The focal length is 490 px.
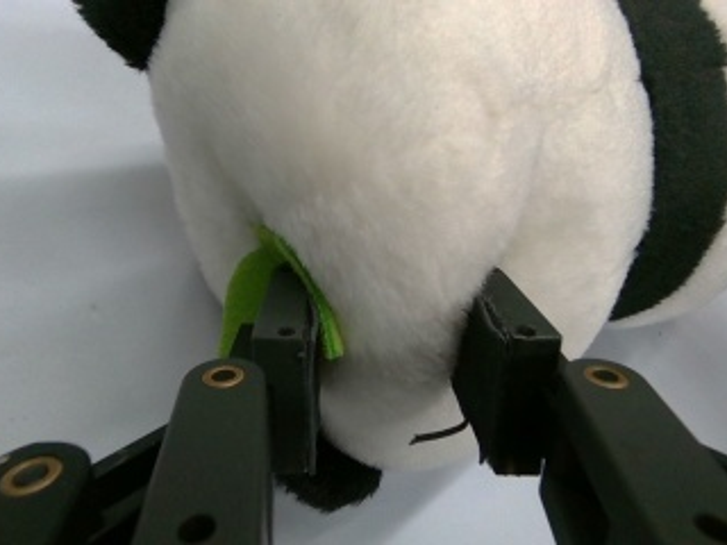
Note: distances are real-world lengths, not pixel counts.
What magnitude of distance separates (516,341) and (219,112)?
0.068 meters

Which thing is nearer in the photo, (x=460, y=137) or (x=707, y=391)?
(x=460, y=137)

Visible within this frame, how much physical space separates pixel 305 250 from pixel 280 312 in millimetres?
12

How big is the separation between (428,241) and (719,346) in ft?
1.114

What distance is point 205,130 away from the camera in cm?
8.5

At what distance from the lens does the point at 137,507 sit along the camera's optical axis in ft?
0.200

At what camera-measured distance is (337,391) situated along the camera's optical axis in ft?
0.324

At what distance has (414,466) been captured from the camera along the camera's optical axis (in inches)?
4.81

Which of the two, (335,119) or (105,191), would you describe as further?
(105,191)

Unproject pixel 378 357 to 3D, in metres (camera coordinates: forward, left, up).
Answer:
(0.092, -0.003, -0.016)

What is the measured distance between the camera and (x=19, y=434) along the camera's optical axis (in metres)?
0.104

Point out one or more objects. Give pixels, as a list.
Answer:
- green tag (257,291)

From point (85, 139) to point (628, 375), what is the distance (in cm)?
15.5

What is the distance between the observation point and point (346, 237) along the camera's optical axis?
0.266ft

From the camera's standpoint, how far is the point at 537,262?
9.8 cm

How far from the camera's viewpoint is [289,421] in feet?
0.254

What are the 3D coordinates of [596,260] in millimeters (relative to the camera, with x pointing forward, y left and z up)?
(101, -47, 3)

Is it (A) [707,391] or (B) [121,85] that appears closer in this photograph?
(B) [121,85]
